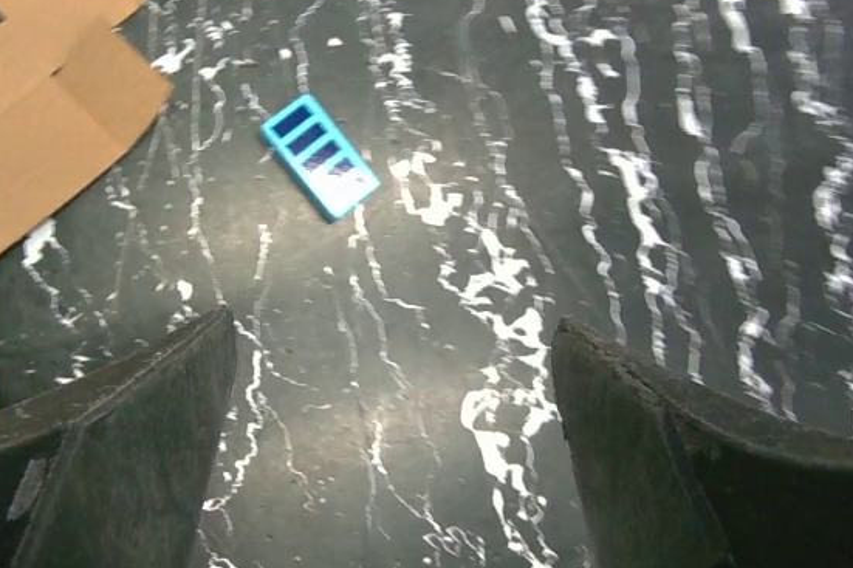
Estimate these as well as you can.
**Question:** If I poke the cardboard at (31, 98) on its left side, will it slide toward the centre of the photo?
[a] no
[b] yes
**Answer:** [b]

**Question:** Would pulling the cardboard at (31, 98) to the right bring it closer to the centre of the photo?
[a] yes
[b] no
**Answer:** [a]

